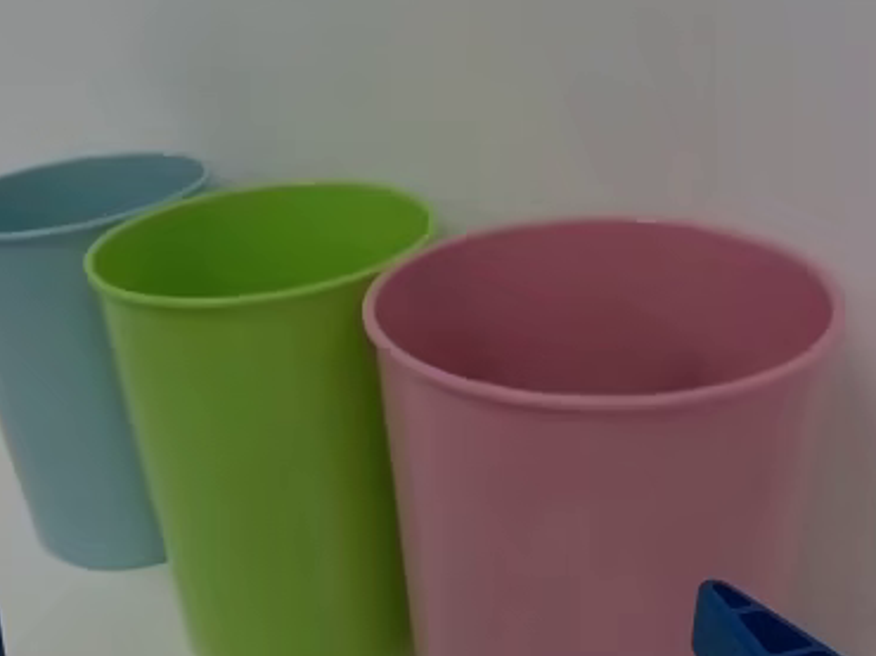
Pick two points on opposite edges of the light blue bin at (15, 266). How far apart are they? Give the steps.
Physical size ≈ 23.6 cm
Edges: (33, 518), (74, 160)
Apparent size = √((74 - 33)² + (518 - 160)²) = 360 px
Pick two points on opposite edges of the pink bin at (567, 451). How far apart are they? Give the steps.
Physical size ≈ 13.9 cm
Edges: (406, 548), (794, 548)
Apparent size = 794 - 406 = 388 px
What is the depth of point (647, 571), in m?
0.297
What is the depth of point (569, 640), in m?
0.318
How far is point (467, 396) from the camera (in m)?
0.287
